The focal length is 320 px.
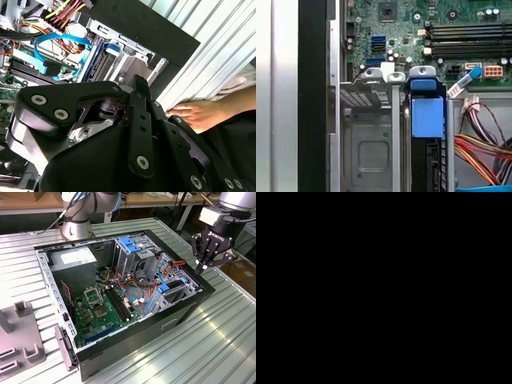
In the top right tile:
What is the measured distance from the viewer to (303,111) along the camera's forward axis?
0.677 feet

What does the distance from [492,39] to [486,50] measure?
0.048 feet

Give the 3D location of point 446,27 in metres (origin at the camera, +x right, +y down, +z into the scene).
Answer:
(0.068, -0.074, 0.366)

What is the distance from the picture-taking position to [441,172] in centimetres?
22.0

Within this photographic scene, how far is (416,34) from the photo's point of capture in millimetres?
373

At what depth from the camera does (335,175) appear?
20.5cm

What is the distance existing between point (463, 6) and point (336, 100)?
22.5 cm

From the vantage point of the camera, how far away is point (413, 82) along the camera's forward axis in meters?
0.215

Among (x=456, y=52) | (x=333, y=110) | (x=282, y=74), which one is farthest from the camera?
(x=282, y=74)

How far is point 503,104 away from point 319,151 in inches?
9.55

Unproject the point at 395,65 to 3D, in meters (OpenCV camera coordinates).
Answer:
(0.013, -0.034, 0.368)

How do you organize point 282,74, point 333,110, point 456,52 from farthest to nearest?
point 282,74 → point 456,52 → point 333,110

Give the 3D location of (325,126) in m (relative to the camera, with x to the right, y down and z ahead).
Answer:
(-0.038, 0.020, 0.205)

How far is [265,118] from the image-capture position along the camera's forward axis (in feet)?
1.272

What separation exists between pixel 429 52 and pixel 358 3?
104 mm

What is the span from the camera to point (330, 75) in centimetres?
21.5

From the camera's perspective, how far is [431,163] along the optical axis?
0.217 m

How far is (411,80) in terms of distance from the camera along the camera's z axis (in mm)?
224

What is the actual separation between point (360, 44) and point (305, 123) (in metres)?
0.188

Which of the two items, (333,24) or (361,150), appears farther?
(361,150)

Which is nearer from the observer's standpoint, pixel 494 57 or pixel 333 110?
pixel 333 110

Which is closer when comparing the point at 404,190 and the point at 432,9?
the point at 404,190

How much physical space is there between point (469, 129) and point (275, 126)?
0.762ft
